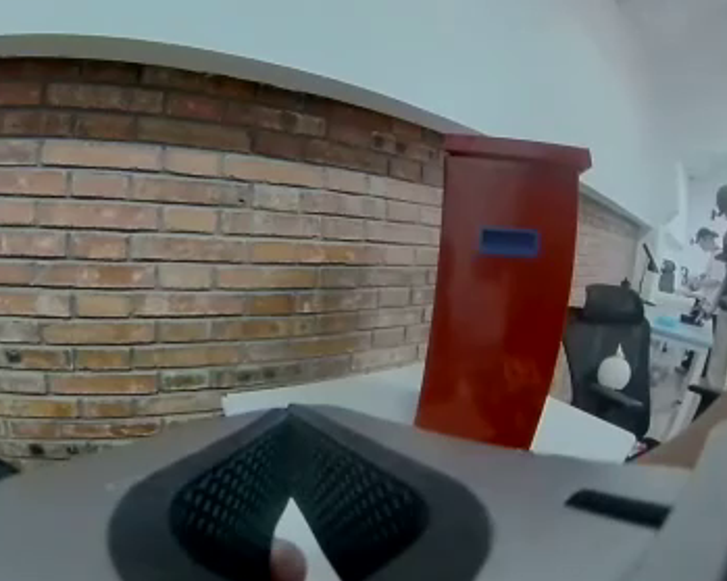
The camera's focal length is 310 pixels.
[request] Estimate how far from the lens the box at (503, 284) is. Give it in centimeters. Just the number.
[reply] 42.4
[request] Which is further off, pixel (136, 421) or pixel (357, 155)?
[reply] pixel (357, 155)
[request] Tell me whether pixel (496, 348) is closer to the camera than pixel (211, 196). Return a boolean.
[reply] true
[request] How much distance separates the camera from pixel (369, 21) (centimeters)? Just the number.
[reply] 51.5
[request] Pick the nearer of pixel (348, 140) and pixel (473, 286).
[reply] pixel (473, 286)
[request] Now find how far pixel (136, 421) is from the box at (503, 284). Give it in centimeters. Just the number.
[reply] 73.5
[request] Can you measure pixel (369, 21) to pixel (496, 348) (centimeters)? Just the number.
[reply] 64.3
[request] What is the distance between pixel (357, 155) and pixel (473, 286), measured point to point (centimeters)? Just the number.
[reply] 45.9
